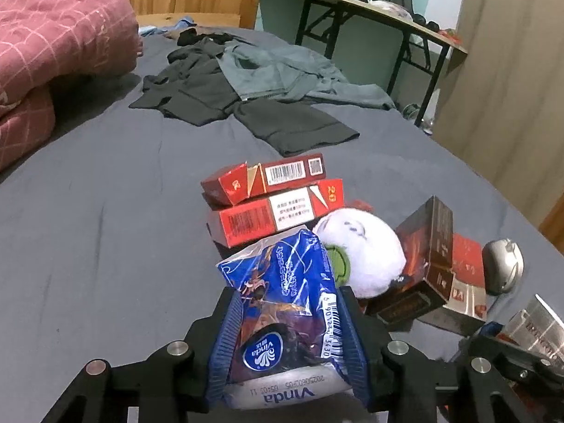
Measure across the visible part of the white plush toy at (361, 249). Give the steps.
True size ≈ 6.2 cm
Edges: (342, 207), (382, 294)
Apparent size = √((382 - 342)² + (294 - 207)²) = 96 px
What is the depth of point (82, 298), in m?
0.171
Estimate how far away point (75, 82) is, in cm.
40.3
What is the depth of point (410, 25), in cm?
125.1
